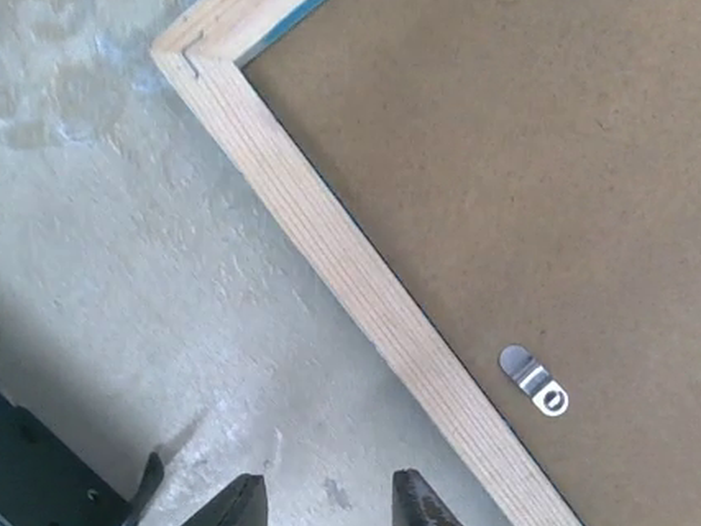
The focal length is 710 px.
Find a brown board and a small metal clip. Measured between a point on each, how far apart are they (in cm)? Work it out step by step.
Brown board: pixel (687, 175), depth ≈ 17.7 cm
Small metal clip: pixel (532, 377), depth ≈ 18.2 cm
Offset across the image ≈ 6.4 cm
Depth offset = 18.2 - 17.7 = 0.5 cm
Distance = sqrt(offset across the image^2 + depth offset^2) = sqrt(6.4^2 + 0.5^2) = 6.4 cm
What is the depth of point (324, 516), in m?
0.201
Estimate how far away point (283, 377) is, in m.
0.192
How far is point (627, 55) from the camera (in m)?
0.169
